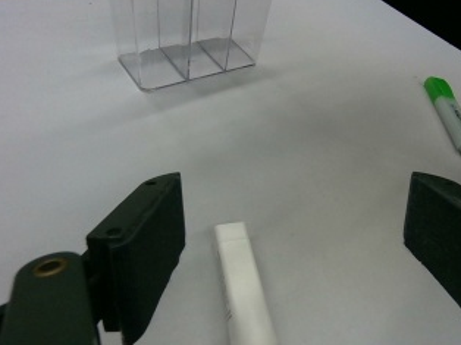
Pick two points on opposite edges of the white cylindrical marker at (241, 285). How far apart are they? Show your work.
Physical size: about 2.0 cm
Opposite edges: (224, 289), (260, 282)
Size in the image = sqrt((260 - 224)^2 + (289 - 282)^2) = 37 px
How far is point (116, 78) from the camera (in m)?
0.28
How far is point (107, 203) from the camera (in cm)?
20.5
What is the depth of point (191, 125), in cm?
26.5
